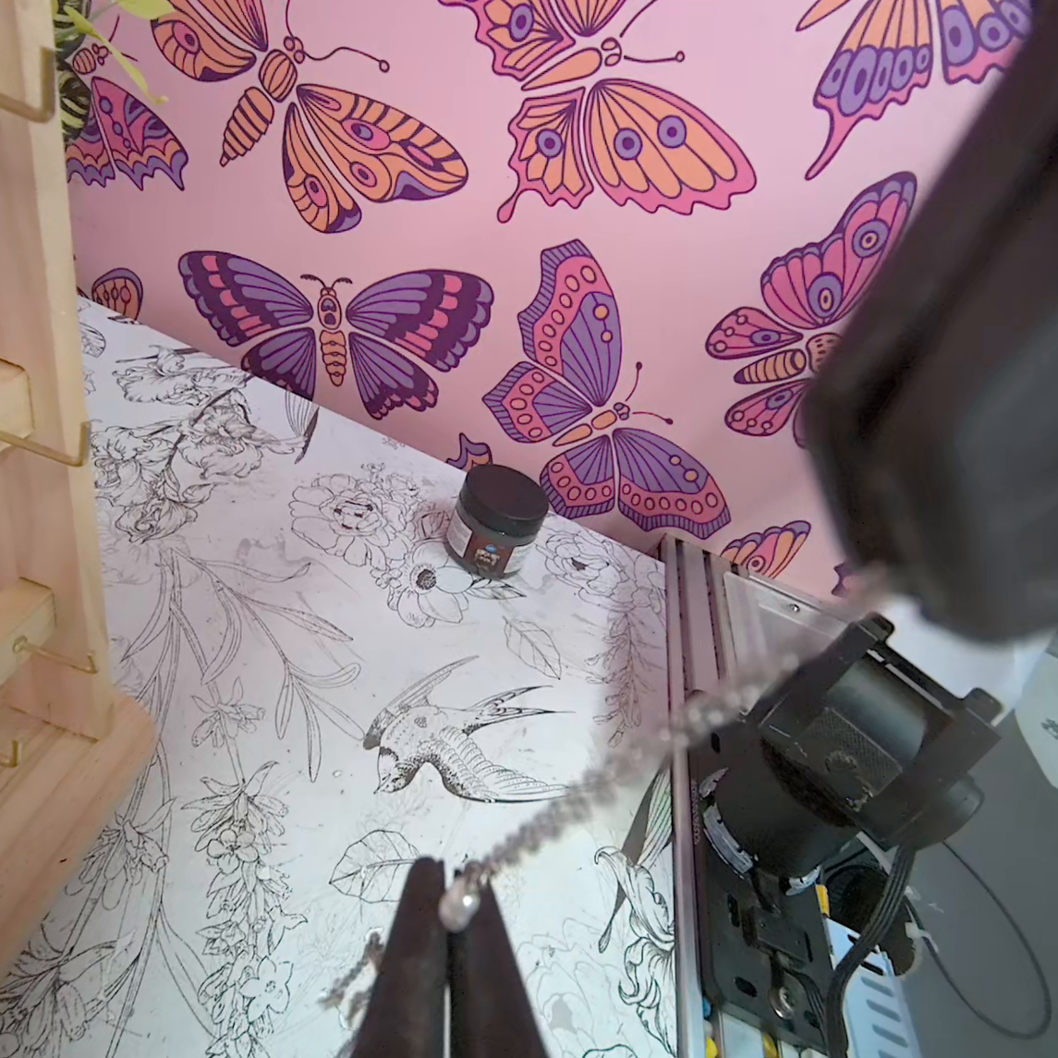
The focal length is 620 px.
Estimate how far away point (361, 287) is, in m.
0.598
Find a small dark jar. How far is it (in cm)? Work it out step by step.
Pixel: (502, 505)
Edge pixels: (477, 575), (514, 470)
Size in the image = √((514 − 477)² + (575 − 470)²) = 111 px
Actual size ≈ 8.5 cm
Distance from the camera = focal length × actual size / size in the image = 620 × 8.5 / 111 = 47.5 cm
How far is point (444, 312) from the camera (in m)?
0.588
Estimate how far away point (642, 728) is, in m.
0.428
